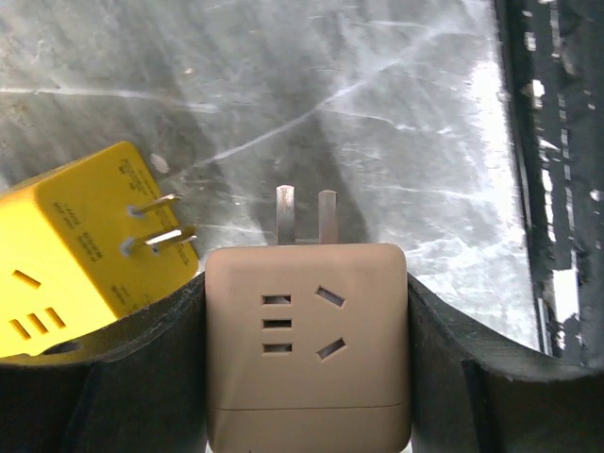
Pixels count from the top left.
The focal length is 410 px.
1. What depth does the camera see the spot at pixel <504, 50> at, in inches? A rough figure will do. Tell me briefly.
In this image, the depth of the spot at pixel <504, 50> is roughly 5 in.
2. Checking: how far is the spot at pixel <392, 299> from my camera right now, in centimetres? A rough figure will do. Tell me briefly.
From where the picture was taken, the spot at pixel <392, 299> is about 11 cm away.
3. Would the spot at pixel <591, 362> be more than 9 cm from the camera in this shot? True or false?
true
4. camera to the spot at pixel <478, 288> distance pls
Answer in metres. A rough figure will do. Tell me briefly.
The camera sees the spot at pixel <478, 288> at a depth of 0.18 m.
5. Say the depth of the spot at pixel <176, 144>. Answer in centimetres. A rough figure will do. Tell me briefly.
Relative to the camera, the spot at pixel <176, 144> sits at a depth of 16 cm.
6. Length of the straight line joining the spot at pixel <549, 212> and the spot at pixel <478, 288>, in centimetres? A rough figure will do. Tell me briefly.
The distance from the spot at pixel <549, 212> to the spot at pixel <478, 288> is 4 cm.
